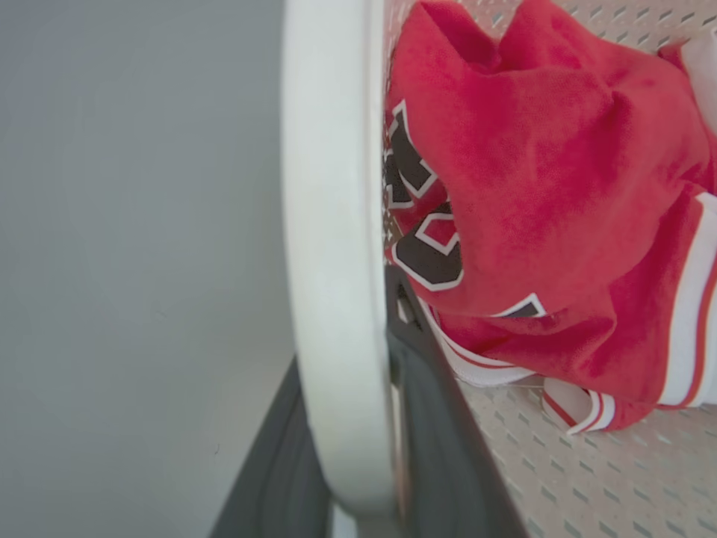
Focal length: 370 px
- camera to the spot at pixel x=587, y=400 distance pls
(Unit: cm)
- ~14.8 cm.
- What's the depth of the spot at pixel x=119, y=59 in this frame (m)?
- ~0.354 m.
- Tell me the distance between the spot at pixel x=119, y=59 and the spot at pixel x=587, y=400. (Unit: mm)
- ~477 mm.
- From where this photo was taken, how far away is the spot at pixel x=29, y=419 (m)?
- ~0.293 m.
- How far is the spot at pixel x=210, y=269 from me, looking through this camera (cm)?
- ~33.1 cm.
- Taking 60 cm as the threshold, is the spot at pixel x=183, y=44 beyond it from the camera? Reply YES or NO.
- NO.
